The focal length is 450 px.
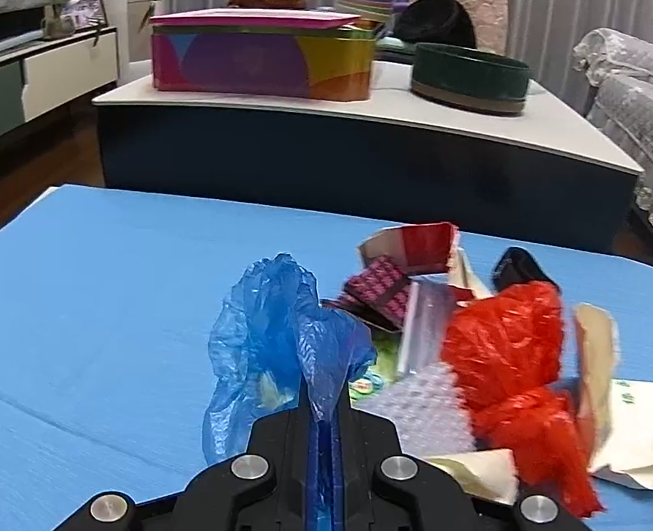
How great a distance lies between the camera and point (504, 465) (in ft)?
0.59

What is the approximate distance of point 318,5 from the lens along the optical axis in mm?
1947

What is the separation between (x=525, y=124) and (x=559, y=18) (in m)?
1.91

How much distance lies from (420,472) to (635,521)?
219 millimetres

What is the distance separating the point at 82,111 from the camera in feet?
6.02

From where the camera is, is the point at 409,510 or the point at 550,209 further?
the point at 550,209

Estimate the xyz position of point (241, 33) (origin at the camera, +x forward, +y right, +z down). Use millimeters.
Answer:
(401, -84, -231)

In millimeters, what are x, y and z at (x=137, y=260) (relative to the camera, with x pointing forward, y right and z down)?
(360, -160, -4)

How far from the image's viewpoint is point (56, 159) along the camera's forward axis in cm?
140.9

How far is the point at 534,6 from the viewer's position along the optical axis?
5.739ft

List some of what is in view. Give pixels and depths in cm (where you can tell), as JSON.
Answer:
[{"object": "red plastic bag", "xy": [515, 375], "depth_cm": 21.4}, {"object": "blue table", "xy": [32, 375], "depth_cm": 24.5}, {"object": "crumpled blue plastic bag", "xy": [277, 333]}]

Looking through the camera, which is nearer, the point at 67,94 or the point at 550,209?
the point at 550,209

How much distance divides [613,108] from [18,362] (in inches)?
68.57

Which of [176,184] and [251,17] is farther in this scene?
[176,184]

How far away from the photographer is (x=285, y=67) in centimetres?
41.8

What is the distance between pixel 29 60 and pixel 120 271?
130.5 centimetres

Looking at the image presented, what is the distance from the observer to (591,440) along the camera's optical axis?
0.608 ft

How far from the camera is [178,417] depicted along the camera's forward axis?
0.24m
